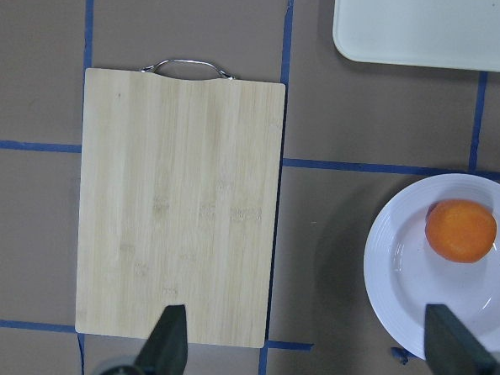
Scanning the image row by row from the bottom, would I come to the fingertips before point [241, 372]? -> no
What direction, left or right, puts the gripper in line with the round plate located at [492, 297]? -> right
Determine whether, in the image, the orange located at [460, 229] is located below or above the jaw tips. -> above
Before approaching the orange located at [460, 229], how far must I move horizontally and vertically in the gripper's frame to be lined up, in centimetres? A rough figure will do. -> right 20 / down 3
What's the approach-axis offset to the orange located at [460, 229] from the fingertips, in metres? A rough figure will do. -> 0.28
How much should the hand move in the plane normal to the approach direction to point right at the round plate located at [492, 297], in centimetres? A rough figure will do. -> right 27 / down 13
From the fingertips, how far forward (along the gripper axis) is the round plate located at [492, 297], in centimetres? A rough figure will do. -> 32
